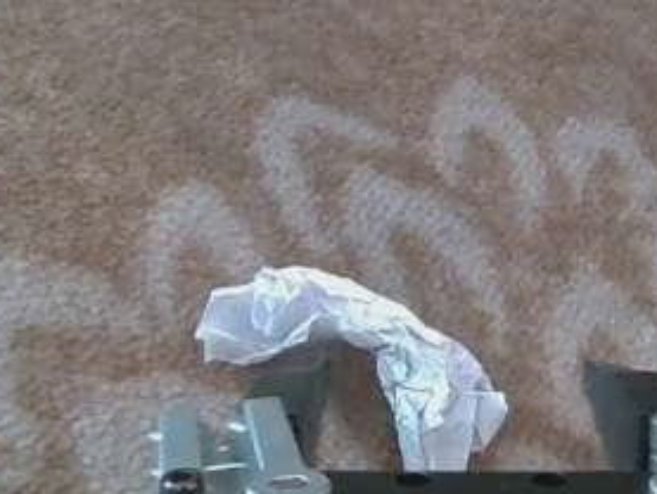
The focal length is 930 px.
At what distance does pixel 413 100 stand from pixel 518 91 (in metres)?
0.037

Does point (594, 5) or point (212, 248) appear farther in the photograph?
point (594, 5)

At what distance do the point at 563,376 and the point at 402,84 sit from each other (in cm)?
10.5

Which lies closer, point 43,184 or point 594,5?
point 43,184

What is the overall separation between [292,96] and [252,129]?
1.9 centimetres

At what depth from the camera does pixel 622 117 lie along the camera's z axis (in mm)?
302

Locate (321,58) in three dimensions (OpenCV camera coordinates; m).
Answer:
(-0.002, -0.059, 0.290)

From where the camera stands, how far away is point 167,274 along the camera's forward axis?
0.240 meters

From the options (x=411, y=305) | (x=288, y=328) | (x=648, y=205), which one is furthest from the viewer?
(x=648, y=205)

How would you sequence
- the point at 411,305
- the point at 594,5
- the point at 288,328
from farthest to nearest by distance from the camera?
the point at 594,5 → the point at 411,305 → the point at 288,328

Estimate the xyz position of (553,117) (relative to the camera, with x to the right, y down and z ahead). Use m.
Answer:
(0.073, -0.042, 0.296)

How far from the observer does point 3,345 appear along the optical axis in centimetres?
22.2

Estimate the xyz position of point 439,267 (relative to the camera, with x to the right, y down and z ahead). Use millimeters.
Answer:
(31, 5, 256)

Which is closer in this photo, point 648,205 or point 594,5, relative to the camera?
point 648,205

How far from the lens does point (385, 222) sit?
26.1 cm

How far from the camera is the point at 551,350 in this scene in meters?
0.249

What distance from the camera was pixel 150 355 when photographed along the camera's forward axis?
227mm

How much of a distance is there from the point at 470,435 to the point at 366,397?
28mm

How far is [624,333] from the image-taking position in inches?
10.08

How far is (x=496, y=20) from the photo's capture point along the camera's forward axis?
0.316 m

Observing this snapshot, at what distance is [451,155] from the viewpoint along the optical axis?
0.278m

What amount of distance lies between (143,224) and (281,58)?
74 mm
